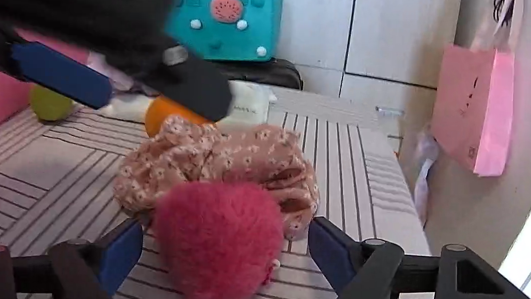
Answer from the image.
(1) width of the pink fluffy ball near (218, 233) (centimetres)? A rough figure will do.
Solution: roughly 5 centimetres
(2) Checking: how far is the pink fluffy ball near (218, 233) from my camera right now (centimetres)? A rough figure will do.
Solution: roughly 13 centimetres
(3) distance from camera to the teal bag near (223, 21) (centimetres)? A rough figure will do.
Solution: roughly 89 centimetres
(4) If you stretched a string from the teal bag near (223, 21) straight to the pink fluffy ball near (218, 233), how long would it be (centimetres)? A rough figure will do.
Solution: roughly 84 centimetres
